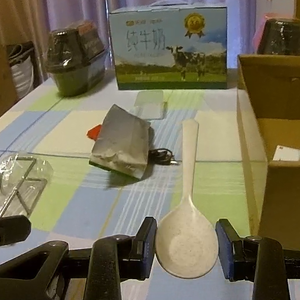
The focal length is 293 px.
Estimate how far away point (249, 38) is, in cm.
148.0
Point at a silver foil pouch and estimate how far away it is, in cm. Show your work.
Pixel: (123, 145)
Edge pixels: (99, 133), (149, 151)
Size in the image = √((149 - 99)² + (151 - 133)²) = 53 px
Physical size ≈ 8.2 cm
Depth = focal length · physical size / size in the image = 293 · 8.2 / 53 = 45.3 cm
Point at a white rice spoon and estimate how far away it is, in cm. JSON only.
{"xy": [187, 237], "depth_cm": 14.3}
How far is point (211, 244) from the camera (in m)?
0.140
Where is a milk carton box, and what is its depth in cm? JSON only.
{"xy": [169, 50], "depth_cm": 63.8}
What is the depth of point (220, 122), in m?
0.551
